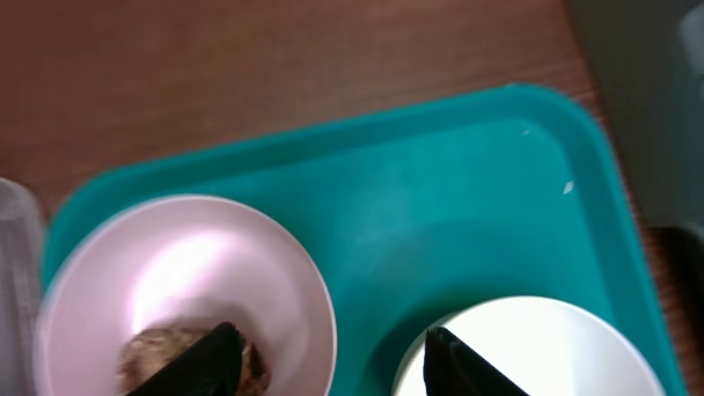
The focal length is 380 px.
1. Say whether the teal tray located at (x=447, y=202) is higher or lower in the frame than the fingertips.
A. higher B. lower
A
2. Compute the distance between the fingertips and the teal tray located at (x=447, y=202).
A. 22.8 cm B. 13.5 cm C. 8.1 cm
B
